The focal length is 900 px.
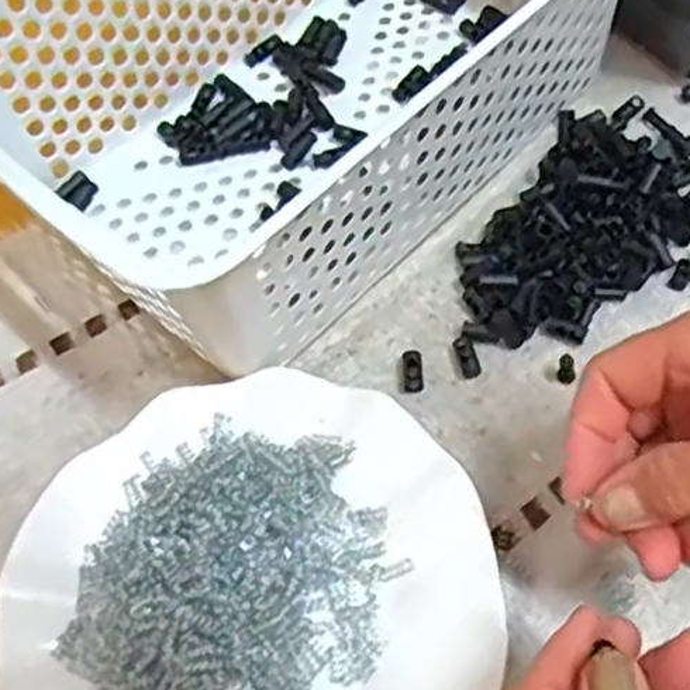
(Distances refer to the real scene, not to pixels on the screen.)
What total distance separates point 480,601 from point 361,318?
0.14 metres

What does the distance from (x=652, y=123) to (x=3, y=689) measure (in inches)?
15.52

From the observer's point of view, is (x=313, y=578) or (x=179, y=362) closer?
(x=313, y=578)

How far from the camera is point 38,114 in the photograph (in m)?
0.46

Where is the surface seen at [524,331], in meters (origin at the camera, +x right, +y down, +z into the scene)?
(0.083, -0.006, 0.408)

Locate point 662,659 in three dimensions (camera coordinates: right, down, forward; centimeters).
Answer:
(9.9, 9.8, 27.9)

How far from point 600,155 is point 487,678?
253 mm

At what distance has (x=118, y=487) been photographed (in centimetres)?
38.4

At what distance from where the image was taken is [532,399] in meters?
0.40

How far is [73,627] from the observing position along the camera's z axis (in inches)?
14.15

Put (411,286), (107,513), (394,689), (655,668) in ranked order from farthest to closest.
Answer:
(411,286) > (107,513) > (394,689) > (655,668)

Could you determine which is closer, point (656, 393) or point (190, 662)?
point (656, 393)

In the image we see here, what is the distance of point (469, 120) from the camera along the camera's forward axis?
1.275 ft

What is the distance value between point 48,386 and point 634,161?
0.993 feet

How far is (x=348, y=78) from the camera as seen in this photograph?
0.51m

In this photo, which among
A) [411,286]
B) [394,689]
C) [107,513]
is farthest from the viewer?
[411,286]

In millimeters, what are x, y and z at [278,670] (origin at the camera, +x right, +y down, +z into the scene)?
(-24, 121, 347)

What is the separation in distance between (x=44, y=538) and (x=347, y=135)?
0.809 ft

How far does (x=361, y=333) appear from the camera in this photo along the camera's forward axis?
0.42 m

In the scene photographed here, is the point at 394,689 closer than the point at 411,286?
Yes

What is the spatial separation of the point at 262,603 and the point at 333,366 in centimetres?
11.2

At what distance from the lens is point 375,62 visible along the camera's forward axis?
512 millimetres

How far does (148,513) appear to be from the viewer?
37.5 centimetres
